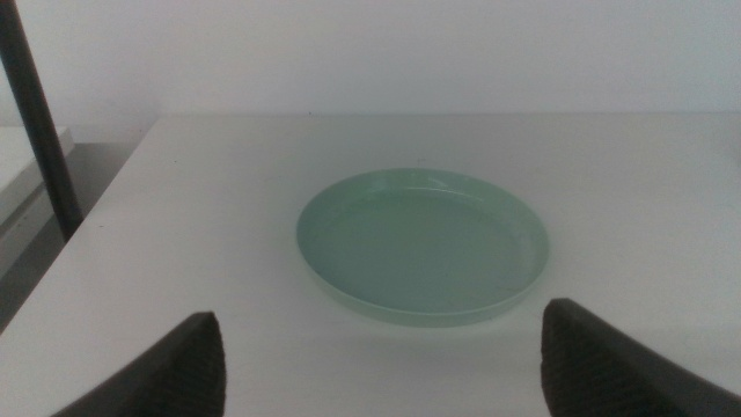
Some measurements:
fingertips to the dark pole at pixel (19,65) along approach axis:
11 inches
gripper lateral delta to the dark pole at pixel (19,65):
10 inches to the left
